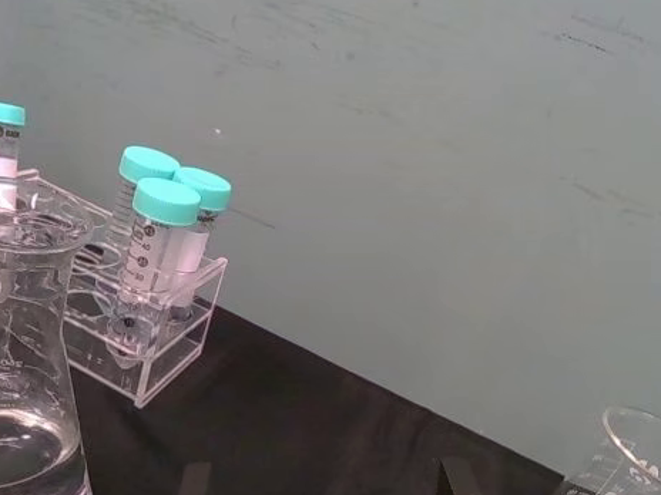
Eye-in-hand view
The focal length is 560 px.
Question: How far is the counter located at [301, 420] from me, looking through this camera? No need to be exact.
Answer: 36 cm

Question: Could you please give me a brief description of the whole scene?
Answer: The photo shows laboratory-style items on a dark surface in front of a plain, scuffed greyish wall or panel. On the left, a clear rack holds tubes with turquoise caps, and a clear glass flask stands in front of it. Part of another clear glass container is visible in the lower right corner.

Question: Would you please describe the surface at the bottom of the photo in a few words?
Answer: A dark, black tabletop.

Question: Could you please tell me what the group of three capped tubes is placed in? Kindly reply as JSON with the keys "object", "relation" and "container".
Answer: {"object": "three capped tubes", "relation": "in", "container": "clear plastic rack"}

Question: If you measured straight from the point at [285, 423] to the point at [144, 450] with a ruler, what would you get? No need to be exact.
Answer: 9 cm

